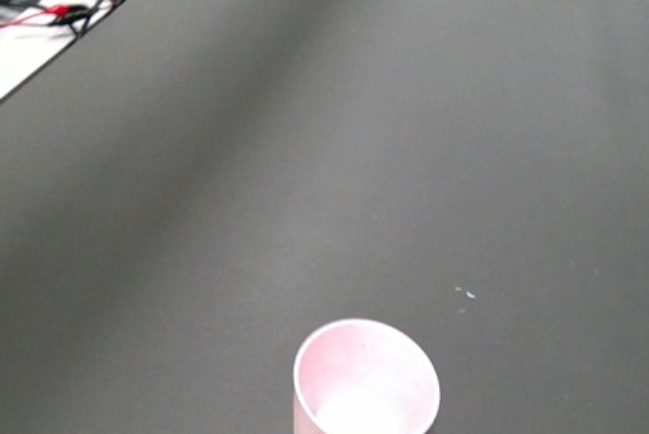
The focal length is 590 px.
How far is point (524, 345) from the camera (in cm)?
43.7
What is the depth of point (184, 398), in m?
0.37
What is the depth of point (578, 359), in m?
0.44
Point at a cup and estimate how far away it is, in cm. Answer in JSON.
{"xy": [362, 418], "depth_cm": 36.3}
